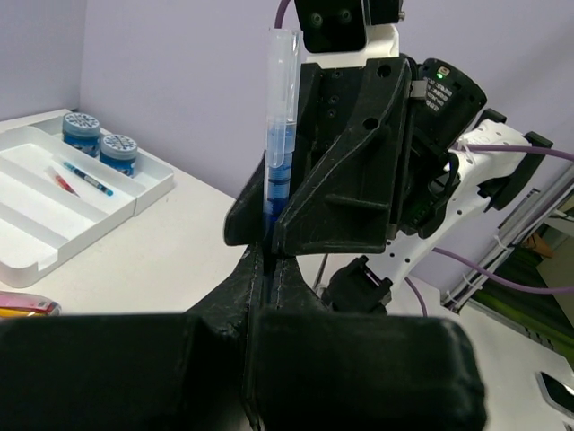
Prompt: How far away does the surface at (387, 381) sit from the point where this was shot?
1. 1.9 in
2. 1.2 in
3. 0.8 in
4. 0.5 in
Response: 2. 1.2 in

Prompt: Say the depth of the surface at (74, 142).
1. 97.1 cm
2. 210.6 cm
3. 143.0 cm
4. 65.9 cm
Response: 4. 65.9 cm

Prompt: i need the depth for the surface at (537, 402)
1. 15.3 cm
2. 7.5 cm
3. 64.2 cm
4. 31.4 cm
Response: 3. 64.2 cm

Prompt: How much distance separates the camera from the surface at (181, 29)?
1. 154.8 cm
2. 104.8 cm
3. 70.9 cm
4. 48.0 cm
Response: 3. 70.9 cm

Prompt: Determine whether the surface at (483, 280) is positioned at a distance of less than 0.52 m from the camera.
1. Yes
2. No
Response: 2. No

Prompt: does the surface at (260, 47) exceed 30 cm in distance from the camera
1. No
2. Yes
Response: 2. Yes

